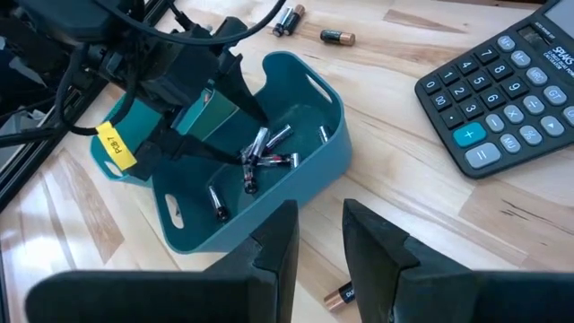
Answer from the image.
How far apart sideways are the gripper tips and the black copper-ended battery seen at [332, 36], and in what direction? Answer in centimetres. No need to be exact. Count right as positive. +4
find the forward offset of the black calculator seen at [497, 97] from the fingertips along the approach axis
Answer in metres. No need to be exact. 0.15
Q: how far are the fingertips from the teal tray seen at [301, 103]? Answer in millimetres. 260
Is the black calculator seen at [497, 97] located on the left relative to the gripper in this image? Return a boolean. false
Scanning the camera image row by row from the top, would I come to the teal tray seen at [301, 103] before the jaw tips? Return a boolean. true
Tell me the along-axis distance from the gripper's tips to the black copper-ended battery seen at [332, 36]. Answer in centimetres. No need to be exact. 32
